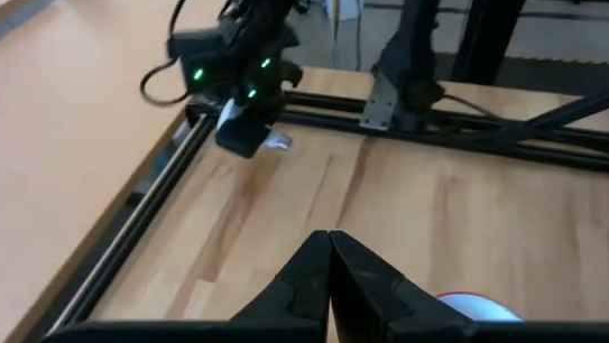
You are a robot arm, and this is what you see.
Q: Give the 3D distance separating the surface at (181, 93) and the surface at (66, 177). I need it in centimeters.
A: 28.3
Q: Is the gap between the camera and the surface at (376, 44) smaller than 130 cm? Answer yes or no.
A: No
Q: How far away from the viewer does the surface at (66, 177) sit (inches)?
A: 25.9
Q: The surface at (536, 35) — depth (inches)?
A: 85.0
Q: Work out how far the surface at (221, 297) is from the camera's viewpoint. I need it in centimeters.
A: 48.9
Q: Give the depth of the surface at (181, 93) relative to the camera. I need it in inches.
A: 31.2
